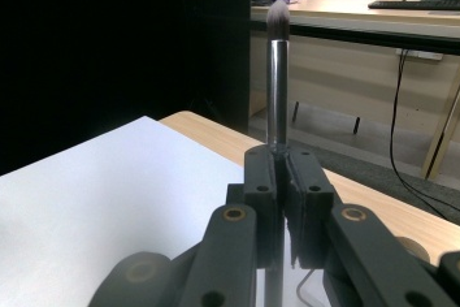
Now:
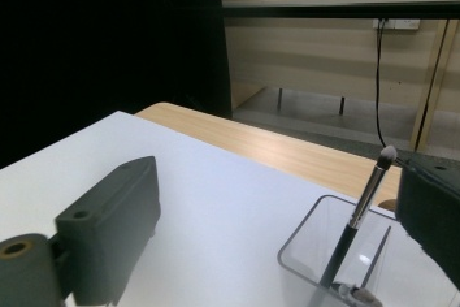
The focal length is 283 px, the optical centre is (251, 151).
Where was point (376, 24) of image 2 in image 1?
[399, 51]
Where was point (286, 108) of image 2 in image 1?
[301, 121]
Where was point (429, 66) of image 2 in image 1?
[449, 97]
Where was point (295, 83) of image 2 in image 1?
[313, 99]
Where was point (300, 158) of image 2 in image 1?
hidden
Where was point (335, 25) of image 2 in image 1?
[359, 47]
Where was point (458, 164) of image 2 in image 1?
out of view
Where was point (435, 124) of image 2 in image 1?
[450, 154]
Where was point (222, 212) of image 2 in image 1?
hidden
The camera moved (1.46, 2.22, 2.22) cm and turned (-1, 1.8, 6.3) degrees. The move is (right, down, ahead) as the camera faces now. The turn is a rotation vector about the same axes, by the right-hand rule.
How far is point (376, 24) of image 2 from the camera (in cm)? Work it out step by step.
In image 1: (399, 51)
Lens distortion: small
Without the rotation = (399, 51) rotated by (1, -1.8, -6.3) degrees = (377, 32)
Parallax in y = 32 - 24 = 8 px, too small to triangulate
Depth by eye: about 117.7 cm
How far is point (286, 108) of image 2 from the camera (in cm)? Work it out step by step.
In image 1: (301, 121)
Lens distortion: small
Without the rotation = (301, 121) rotated by (1, -1.8, -6.3) degrees = (288, 111)
Parallax in y = 111 - 108 = 3 px, too small to triangulate
Depth by eye: about 199.4 cm
